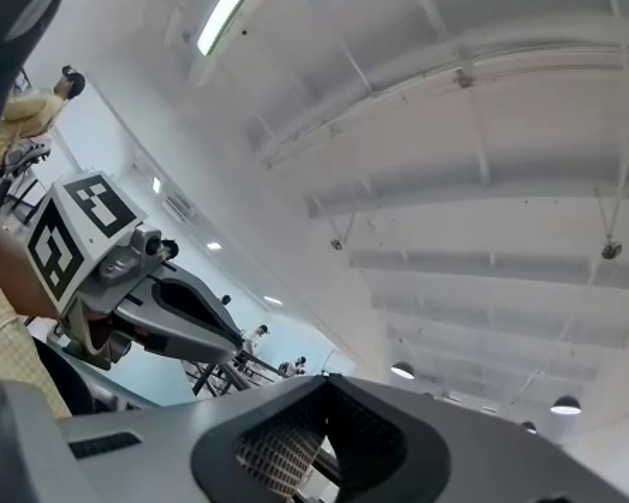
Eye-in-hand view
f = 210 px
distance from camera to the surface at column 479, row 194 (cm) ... 195.3
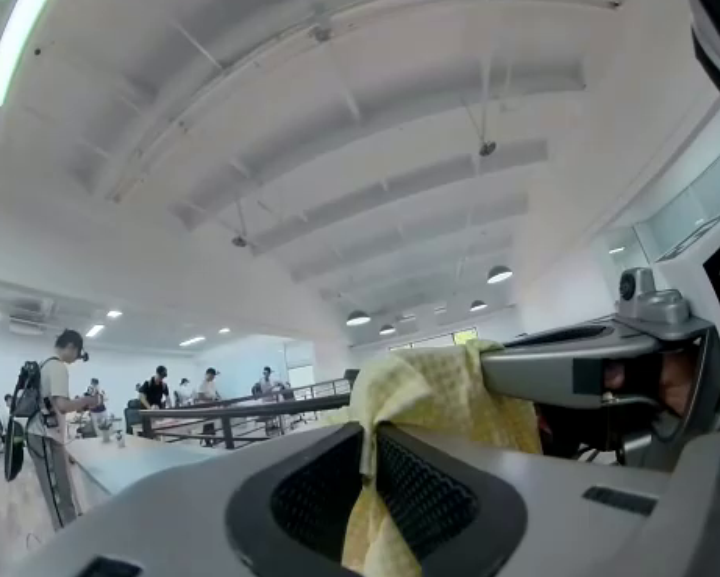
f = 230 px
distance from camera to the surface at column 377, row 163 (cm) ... 311.8
